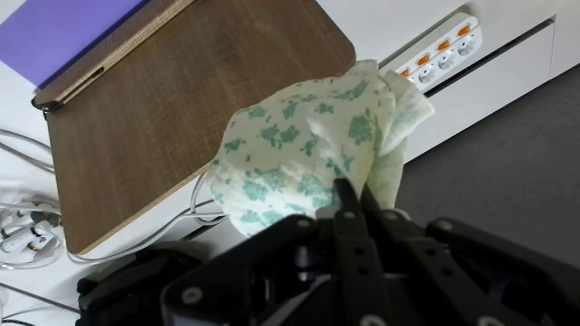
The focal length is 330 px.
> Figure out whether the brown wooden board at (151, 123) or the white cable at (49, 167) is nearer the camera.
the brown wooden board
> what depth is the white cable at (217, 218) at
77.2 cm
